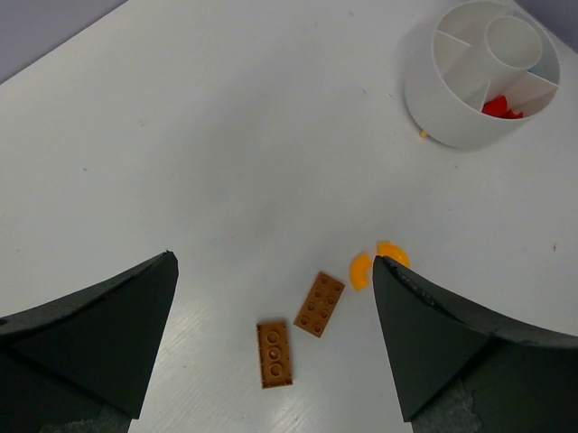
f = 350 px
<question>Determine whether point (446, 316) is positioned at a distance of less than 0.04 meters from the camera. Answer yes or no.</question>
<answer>no</answer>
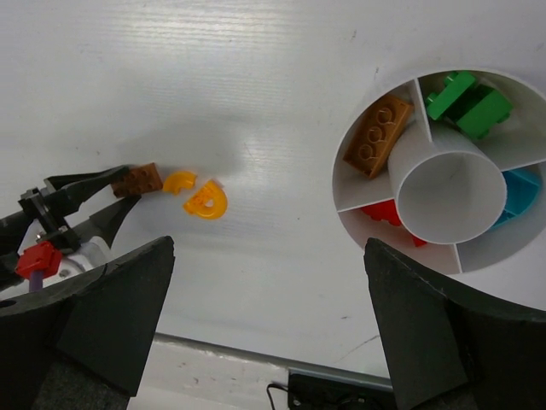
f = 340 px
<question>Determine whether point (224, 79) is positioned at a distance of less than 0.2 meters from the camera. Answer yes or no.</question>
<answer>no</answer>
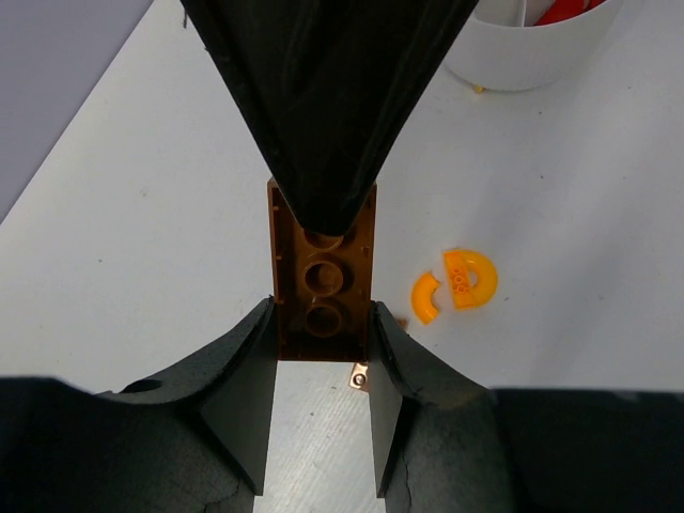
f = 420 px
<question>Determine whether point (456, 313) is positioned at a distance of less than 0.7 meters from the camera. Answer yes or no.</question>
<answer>yes</answer>
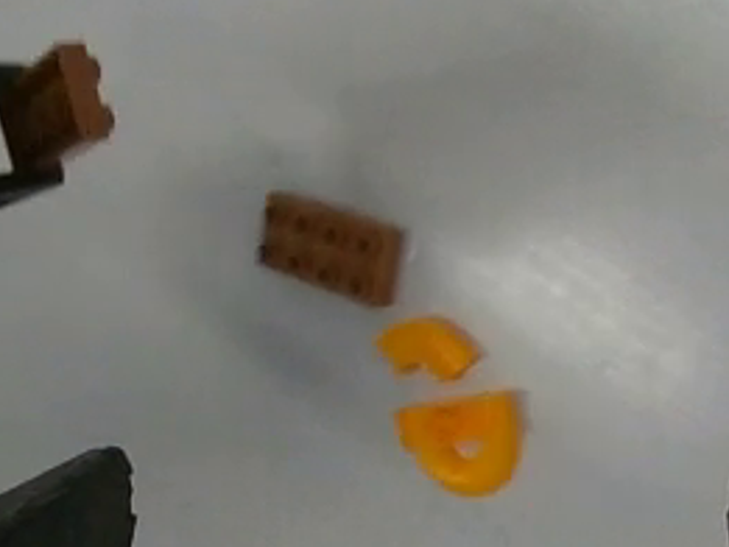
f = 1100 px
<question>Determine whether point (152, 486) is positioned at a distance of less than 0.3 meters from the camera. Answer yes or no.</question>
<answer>no</answer>
